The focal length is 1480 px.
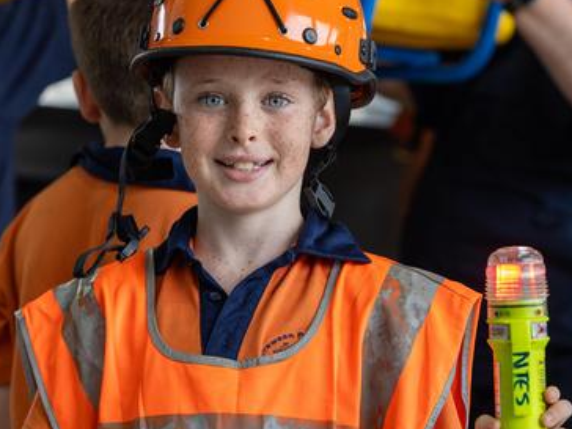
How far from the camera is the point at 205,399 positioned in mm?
1814

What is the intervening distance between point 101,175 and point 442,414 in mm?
793

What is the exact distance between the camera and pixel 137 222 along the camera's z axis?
89.1 inches

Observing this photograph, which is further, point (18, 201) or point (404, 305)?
point (18, 201)

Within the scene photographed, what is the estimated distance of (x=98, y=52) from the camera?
2358mm

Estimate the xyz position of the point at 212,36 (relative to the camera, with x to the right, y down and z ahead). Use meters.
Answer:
(-0.09, -0.22, 1.85)

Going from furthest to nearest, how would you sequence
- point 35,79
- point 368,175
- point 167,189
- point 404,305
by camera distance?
point 368,175, point 35,79, point 167,189, point 404,305

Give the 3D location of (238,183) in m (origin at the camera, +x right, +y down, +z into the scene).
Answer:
(-0.06, -0.04, 1.87)

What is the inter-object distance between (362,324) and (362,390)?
0.27 feet

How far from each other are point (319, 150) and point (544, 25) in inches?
54.0

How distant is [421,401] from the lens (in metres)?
1.81

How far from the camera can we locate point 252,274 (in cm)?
192

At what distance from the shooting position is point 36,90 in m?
3.36

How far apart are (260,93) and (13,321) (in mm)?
758

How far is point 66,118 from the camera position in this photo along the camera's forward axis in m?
4.56

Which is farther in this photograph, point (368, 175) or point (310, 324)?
point (368, 175)

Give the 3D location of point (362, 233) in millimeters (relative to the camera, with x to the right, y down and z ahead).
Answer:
(232, 57, 4485)

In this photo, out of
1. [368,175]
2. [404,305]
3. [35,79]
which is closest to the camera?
[404,305]

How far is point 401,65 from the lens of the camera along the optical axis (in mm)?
3240

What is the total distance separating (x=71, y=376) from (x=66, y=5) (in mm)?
1455

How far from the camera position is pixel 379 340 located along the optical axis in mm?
1841

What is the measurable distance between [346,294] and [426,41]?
126 cm
